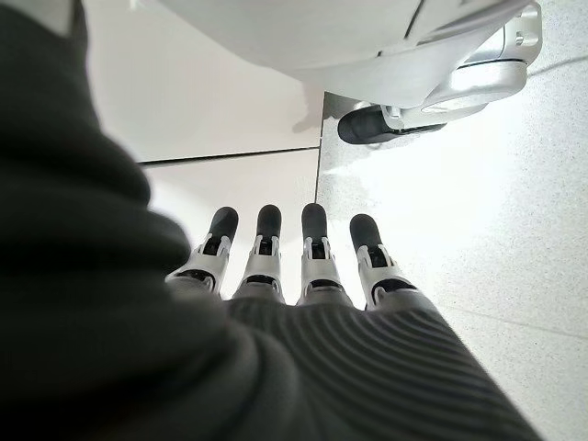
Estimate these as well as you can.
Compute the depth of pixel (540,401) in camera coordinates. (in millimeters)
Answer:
479 mm
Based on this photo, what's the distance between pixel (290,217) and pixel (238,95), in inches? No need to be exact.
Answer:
8 in
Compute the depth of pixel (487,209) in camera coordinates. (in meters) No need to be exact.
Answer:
0.47 m
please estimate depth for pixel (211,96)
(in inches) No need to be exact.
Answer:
8 in
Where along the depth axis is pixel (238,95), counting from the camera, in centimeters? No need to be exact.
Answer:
24 cm
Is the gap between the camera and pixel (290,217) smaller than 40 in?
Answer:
Yes
